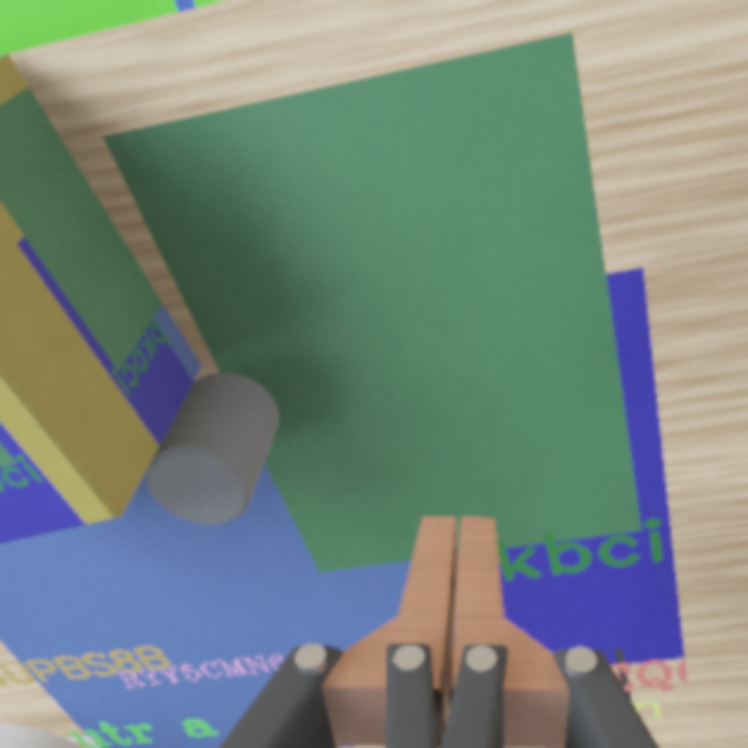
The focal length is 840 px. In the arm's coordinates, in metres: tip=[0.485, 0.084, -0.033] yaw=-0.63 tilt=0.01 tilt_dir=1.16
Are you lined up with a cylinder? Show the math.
Cylinder: at (213, 449)
Spot straight below the gripper: (470, 407)
Error right in the image ~ -0.051 m
Error up in the image ~ 0.009 m, after correcting for the viewing angle (in raw pixels, the point is below the landing spot)
Image right, in the arm's axes = (cos(yaw), sin(yaw)) = (cos(-0.63), sin(-0.63)) = (0.808, -0.589)
Image up, in the arm's axes = (-sin(yaw), cos(yaw)) = (0.589, 0.808)
Move = error right * image right + error up * image up = -0.051 * (0.808, -0.589) + 0.009 * (0.589, 0.808) = (-0.036, 0.037) m
New position = tip + move = (0.485, 0.084) + (-0.036, 0.037) = (0.449, 0.121) m
Length of the move = sqrt((-0.036)**2 + 0.037**2) = 0.052 m
Lined up (within 0.02 m)? 0.052 >= 0.02, so no
